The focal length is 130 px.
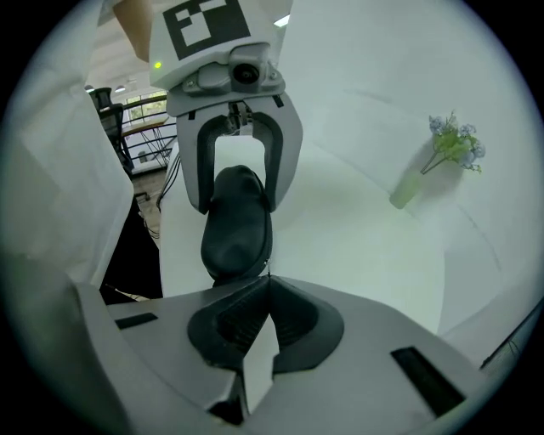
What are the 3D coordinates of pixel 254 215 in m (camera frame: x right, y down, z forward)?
(-0.017, 0.001, 0.118)

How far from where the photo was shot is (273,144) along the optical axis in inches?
4.41

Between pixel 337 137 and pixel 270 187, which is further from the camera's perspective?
pixel 337 137

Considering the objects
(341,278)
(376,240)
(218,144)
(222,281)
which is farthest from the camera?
(218,144)

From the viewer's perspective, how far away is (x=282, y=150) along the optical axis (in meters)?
0.11

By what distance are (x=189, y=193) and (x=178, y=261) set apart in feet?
0.27

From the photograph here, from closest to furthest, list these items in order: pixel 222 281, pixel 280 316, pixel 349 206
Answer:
pixel 280 316 < pixel 222 281 < pixel 349 206

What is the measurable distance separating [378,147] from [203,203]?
53.5 cm

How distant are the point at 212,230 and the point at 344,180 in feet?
1.21

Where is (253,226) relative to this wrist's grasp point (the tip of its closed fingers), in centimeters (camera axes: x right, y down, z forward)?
(-1.0, -4.2, 0.8)

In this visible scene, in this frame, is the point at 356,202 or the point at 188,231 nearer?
the point at 188,231

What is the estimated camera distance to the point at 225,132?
0.381 ft

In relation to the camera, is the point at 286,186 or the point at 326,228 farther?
the point at 326,228

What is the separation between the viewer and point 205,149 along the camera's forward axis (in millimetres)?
104

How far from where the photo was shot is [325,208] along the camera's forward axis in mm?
235

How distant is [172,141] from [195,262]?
2390mm

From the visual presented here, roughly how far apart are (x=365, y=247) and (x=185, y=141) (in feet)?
0.90

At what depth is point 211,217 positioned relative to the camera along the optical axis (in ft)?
0.39

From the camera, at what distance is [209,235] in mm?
120

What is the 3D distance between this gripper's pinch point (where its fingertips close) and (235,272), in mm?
27

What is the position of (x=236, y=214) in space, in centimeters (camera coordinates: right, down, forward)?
(-3.3, 0.0, 11.6)

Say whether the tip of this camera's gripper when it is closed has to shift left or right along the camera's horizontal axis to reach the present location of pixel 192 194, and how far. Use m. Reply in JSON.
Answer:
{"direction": "left", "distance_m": 0.071}

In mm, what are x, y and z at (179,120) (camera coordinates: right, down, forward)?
(-81, -83, 83)

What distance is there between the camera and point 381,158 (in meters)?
0.34

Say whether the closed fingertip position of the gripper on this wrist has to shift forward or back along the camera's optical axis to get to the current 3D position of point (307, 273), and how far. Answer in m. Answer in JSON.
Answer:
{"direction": "forward", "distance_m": 0.037}

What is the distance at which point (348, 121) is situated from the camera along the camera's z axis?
0.40m

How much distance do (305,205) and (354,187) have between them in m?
0.20
